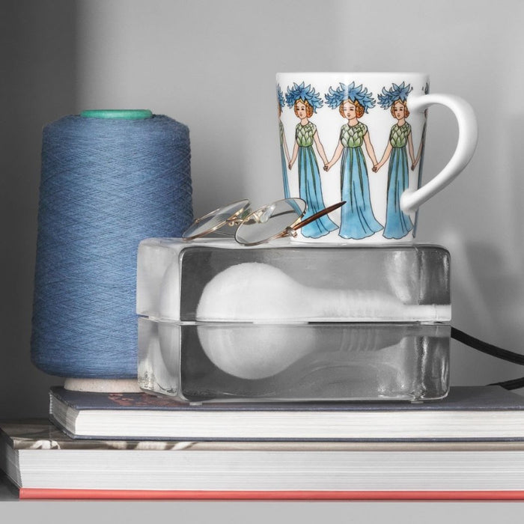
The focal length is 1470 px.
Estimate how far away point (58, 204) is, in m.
0.911
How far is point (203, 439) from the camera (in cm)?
81.9
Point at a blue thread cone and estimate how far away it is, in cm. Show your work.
Pixel: (101, 236)
Edge pixels: (67, 376), (130, 120)
Size in pixels = √((130 - 67)² + (376 - 120)²) = 264 px
Actual size ≈ 16.3 cm
Distance = focal length · actual size / size in pixels = 1470 · 16.3 / 264 = 90.8 cm
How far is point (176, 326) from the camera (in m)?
0.835
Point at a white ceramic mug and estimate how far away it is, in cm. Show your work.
Pixel: (363, 150)
Edge pixels: (279, 117), (448, 182)
Size in pixels = √((448 - 279)² + (182 - 117)²) = 181 px
Actual size ≈ 10.6 cm
Distance = focal length · actual size / size in pixels = 1470 · 10.6 / 181 = 86.1 cm
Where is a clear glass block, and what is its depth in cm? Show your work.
Pixel: (292, 281)
Edge pixels: (137, 279), (449, 284)
Size in pixels = √((449 - 137)² + (284 - 279)²) = 312 px
Actual size ≈ 17.7 cm
Distance = focal length · actual size / size in pixels = 1470 · 17.7 / 312 = 83.4 cm
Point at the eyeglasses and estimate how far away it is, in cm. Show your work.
Pixel: (257, 221)
Edge pixels: (182, 234), (343, 203)
Size in pixels = √((343 - 182)² + (234 - 203)²) = 164 px
Actual size ≈ 9.6 cm
Distance = focal length · actual size / size in pixels = 1470 · 9.6 / 164 = 86.0 cm
